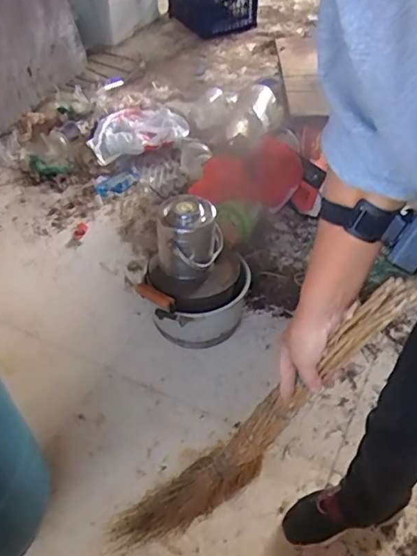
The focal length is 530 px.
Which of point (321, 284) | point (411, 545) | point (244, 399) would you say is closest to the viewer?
point (321, 284)

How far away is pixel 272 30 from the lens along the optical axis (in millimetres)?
2388

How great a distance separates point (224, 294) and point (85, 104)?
45.17 inches

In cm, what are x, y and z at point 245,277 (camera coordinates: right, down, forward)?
(8.7, -0.1, 126.5)

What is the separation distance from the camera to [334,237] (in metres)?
0.50

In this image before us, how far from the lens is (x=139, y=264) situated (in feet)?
5.03

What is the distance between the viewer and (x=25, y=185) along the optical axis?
178.0 cm

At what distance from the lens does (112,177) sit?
180.7cm

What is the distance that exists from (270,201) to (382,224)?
104.5cm

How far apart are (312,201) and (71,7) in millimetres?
1174

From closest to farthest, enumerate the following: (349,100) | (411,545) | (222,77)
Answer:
1. (349,100)
2. (411,545)
3. (222,77)

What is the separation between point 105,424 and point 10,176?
1024 mm

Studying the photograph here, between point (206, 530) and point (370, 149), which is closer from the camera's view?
point (370, 149)

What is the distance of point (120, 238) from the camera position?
1.66 meters

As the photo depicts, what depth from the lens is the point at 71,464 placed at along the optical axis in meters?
1.11

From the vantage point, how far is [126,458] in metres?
1.14

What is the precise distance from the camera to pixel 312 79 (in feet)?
4.76

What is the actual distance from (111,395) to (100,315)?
0.36 meters

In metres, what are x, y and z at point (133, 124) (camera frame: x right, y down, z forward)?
(-0.268, -0.544, 1.915)

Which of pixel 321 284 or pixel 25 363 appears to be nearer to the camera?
pixel 321 284

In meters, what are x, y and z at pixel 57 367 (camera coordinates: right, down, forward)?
(-0.361, 0.213, 1.269)

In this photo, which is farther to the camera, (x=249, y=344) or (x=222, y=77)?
(x=222, y=77)

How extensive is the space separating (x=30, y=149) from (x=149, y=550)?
1.44 meters
